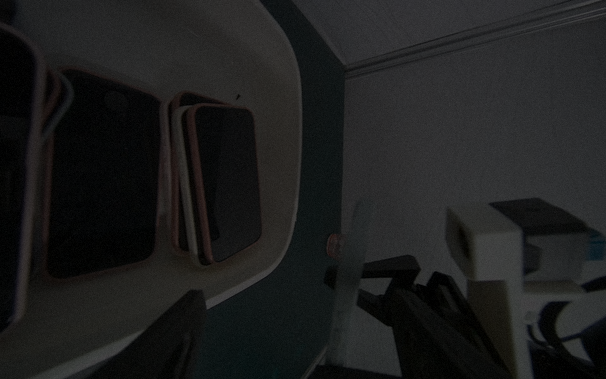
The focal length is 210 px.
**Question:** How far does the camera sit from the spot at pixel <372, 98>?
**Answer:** I'd say 24.0 inches.

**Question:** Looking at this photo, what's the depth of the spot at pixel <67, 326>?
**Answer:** Close to 5.2 inches.

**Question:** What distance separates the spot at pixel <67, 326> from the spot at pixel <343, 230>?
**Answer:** Roughly 22.2 inches in a straight line.

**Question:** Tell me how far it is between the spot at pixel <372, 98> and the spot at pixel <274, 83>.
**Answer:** Estimated: 16.4 inches.

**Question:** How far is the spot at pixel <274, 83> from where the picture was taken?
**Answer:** Maybe 11.4 inches.

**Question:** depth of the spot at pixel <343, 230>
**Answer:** The camera is 24.5 inches from the spot at pixel <343, 230>.

